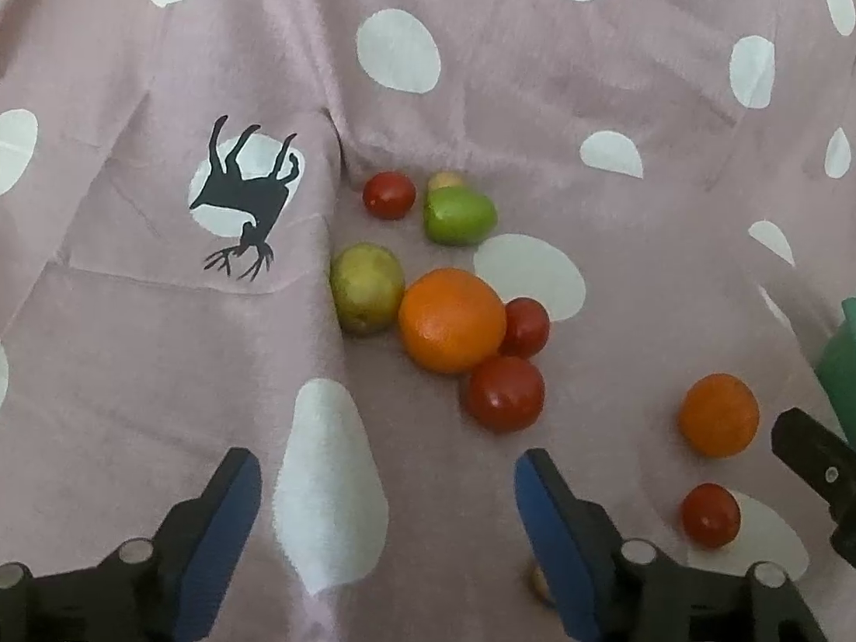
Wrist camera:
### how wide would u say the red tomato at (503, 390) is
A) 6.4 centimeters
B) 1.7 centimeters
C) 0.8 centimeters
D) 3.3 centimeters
D) 3.3 centimeters

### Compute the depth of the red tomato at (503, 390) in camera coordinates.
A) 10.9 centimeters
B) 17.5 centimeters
B) 17.5 centimeters

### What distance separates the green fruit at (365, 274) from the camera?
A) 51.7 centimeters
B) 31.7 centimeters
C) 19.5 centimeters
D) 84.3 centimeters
C) 19.5 centimeters

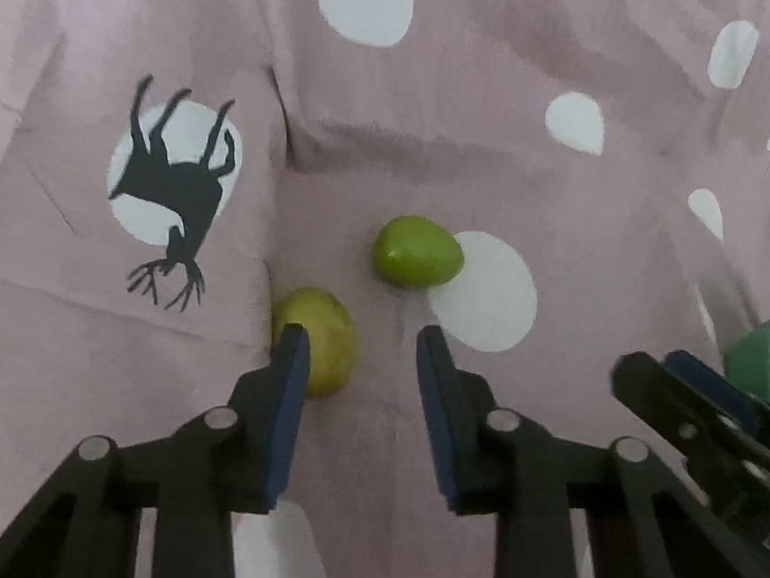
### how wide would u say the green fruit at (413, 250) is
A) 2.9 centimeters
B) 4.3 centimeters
B) 4.3 centimeters

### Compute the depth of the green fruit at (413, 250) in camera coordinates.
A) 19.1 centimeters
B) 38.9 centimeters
A) 19.1 centimeters

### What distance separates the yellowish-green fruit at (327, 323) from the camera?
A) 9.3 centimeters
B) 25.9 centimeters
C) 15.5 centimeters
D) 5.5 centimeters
C) 15.5 centimeters

